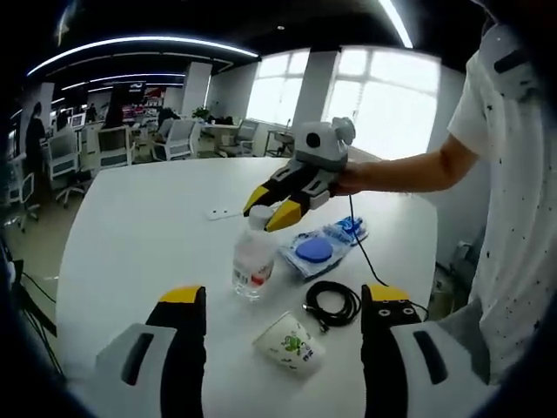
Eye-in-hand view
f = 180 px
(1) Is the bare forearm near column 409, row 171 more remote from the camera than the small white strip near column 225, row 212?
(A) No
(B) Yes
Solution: (A)
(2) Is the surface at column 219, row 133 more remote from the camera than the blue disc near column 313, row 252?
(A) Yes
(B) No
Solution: (A)
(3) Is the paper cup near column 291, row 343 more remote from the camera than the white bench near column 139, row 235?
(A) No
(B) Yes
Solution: (A)
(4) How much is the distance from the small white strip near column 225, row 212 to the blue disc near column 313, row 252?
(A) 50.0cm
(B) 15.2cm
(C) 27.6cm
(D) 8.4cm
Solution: (C)
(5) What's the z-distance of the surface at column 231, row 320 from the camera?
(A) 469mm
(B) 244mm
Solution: (B)
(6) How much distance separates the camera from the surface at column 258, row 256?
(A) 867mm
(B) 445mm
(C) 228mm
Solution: (C)
